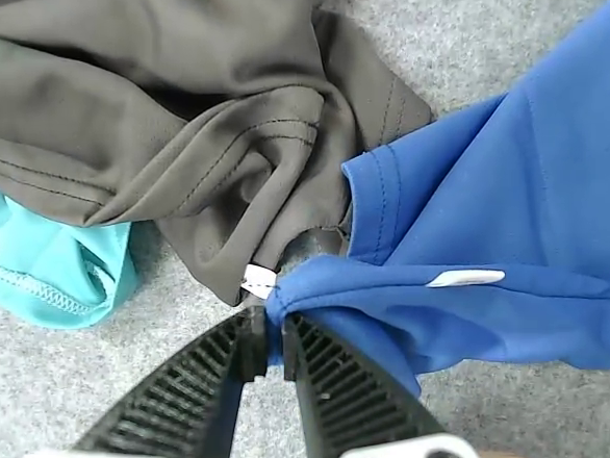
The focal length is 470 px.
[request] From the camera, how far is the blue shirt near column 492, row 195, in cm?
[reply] 16.5 cm
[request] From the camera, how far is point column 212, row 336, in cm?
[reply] 11.6 cm
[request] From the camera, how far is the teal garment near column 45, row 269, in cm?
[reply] 20.9 cm
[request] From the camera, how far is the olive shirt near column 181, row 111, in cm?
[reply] 17.7 cm
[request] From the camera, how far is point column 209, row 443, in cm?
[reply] 8.4 cm
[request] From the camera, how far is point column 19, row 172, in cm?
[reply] 18.3 cm
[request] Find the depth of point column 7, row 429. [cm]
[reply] 23.7 cm
